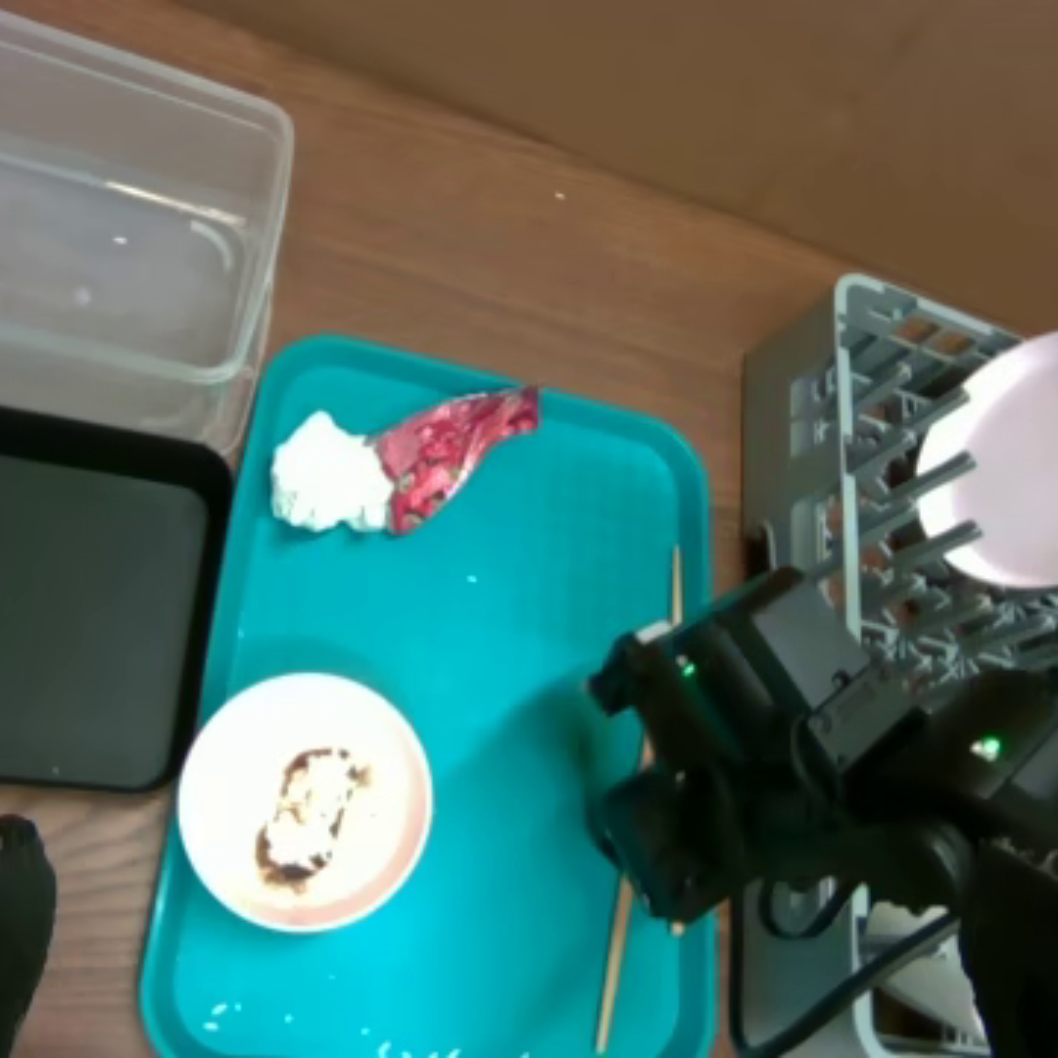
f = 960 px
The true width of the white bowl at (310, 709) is one hundred twenty-three millimetres.
